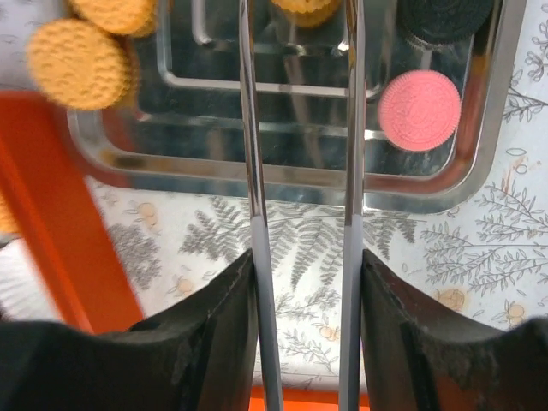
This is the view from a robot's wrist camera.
A straight line from the surface at (184, 46) to the surface at (373, 169) would be 133 mm long.
A straight line from the surface at (32, 128) to the surface at (303, 61) would be 160 mm long.
A straight line from the surface at (125, 277) to the surface at (509, 314) would be 267 mm long.
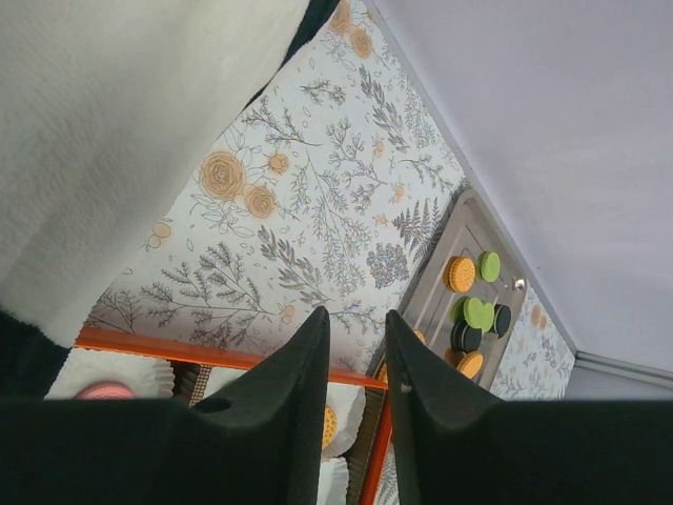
A straight line from the surface at (23, 25) to the surface at (51, 128) would be 16 mm long.
A straight line from the surface at (118, 390) to the surface at (390, 455) would be 341 mm long.
A straight line from the surface at (460, 387) to the surface at (84, 214) would be 90 mm long.
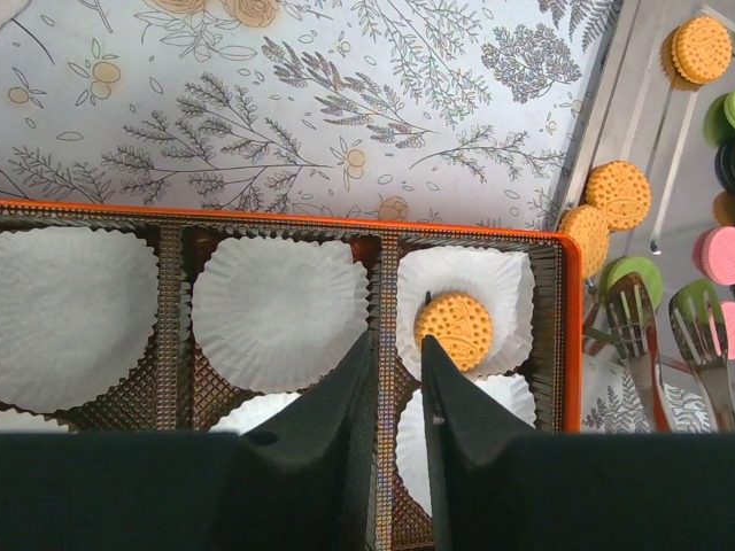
A straight line from the surface at (681, 427) to the surface at (600, 423) would be 73 mm long.
A straight line from the surface at (424, 193) to the surface at (430, 328) would be 85 mm long.
A straight line from the surface at (207, 74) to the surface at (12, 278) would be 145 mm long.
